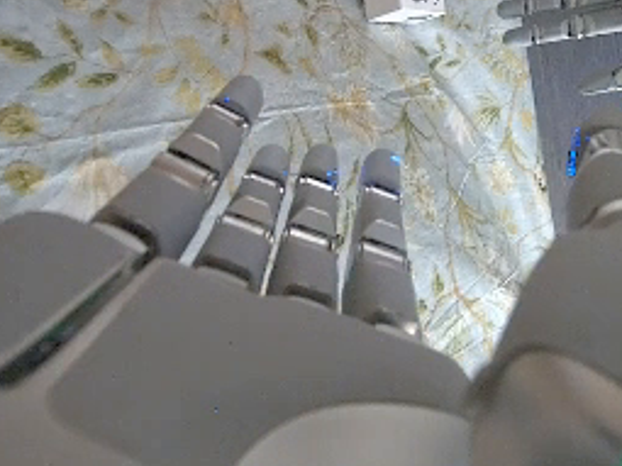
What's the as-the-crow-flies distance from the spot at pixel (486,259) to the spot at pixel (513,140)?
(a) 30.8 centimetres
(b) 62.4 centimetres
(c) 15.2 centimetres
a
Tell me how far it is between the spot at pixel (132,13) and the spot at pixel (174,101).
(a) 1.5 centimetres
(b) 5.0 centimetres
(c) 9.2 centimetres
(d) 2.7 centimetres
c
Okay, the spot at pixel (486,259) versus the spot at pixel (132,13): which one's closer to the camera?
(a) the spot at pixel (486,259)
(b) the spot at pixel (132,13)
b
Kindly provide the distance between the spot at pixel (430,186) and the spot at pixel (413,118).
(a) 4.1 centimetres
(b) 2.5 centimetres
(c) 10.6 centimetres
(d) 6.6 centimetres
c
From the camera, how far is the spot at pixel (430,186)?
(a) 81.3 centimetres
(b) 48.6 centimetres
a
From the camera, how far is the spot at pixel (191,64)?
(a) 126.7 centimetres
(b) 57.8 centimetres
b
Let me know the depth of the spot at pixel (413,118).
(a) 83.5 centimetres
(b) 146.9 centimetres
a
